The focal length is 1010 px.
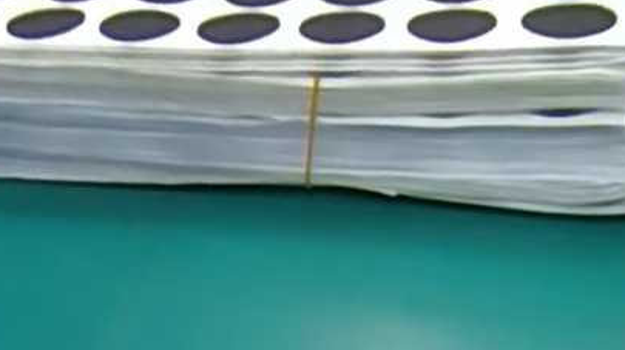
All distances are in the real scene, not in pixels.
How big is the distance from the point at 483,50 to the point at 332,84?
0.166 feet

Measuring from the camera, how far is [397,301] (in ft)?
1.138

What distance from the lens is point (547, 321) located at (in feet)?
1.088

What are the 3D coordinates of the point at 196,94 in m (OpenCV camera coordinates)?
(-0.041, -0.028, 0.355)

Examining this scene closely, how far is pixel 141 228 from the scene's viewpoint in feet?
1.217

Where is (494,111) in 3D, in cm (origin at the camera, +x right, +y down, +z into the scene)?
(6.0, -2.1, 34.1)

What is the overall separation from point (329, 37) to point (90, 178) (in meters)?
0.104

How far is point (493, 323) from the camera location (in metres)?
0.340

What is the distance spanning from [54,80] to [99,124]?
2.2cm

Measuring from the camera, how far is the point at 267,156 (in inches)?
14.22

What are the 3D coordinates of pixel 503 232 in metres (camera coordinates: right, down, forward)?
(0.064, 0.019, 0.347)

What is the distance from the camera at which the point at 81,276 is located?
1.273 feet

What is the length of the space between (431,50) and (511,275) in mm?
79

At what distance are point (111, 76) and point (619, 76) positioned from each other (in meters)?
0.170

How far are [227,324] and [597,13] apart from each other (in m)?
0.169

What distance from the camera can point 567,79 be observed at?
1.091 feet

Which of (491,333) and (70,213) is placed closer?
(491,333)

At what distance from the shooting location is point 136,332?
1.278 feet

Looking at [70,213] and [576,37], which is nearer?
[576,37]

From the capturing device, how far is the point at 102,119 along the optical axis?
0.366 metres
